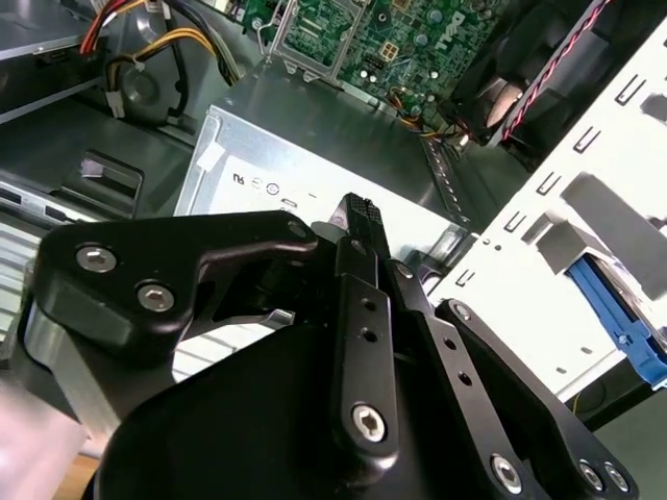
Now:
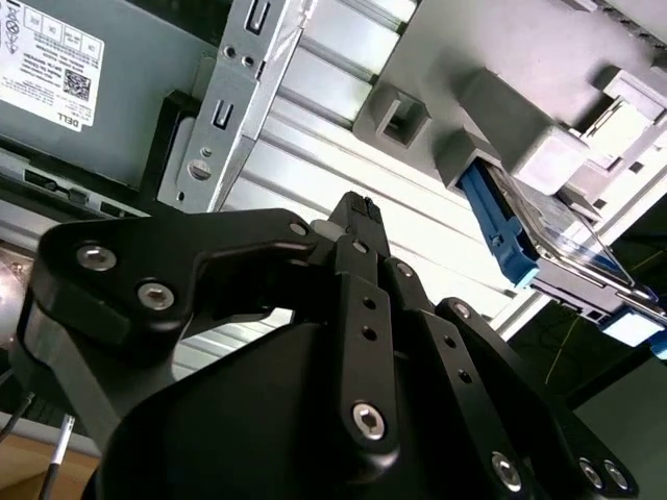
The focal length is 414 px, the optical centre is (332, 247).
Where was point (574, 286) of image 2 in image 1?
out of view
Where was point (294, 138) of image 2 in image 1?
hidden
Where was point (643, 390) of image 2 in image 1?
out of view
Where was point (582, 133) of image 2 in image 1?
out of view
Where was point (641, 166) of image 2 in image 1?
out of view
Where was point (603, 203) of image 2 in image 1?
out of view
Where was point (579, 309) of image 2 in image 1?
out of view
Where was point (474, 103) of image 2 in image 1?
[586, 208]
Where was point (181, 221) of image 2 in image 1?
on the gripper
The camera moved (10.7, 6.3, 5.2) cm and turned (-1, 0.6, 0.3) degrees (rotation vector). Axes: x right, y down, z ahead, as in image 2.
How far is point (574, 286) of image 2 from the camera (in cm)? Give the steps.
In image 1: out of view, so can't triangulate
Estimated depth ≈ 22.2 cm
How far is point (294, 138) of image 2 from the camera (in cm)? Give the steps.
In image 1: hidden, so can't triangulate
Estimated depth ≈ 34.2 cm
